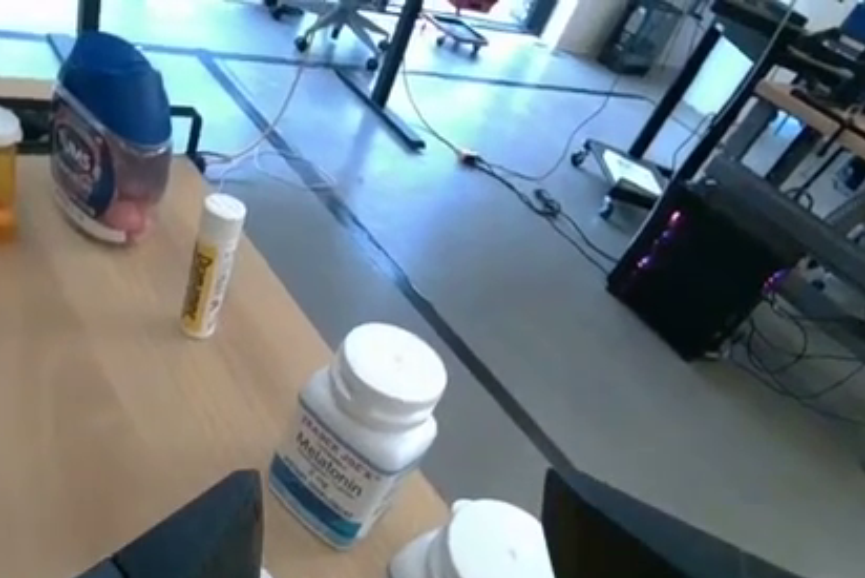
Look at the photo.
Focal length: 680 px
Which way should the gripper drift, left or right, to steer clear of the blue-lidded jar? right
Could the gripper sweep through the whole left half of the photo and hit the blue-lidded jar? yes
